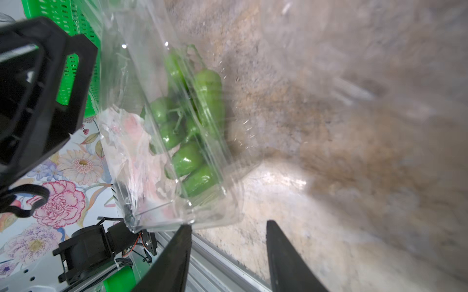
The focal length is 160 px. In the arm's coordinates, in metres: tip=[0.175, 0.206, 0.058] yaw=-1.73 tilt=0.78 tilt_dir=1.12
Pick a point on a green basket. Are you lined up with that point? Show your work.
Green basket: pixel (62, 11)
Spot straight below the gripper: (272, 195)
Gap right in the picture ≈ -0.352 m
Gap up in the picture ≈ 0.191 m
Picture right, in the arm's axes = (cos(yaw), sin(yaw)) = (cos(-1.73), sin(-1.73)) = (-0.159, -0.987)
Picture up, in the arm's axes = (-sin(yaw), cos(yaw)) = (0.987, -0.159)
Move = gap right * picture right + gap up * picture up = -0.352 * (-0.159, -0.987) + 0.191 * (0.987, -0.159) = (0.244, 0.317) m
Target = tip + move = (0.175, 0.206) + (0.244, 0.317) = (0.419, 0.523) m
Length of the move = sqrt(0.244^2 + 0.317^2) = 0.400 m
Lined up (within 0.02 m)? 0.400 >= 0.02, so no
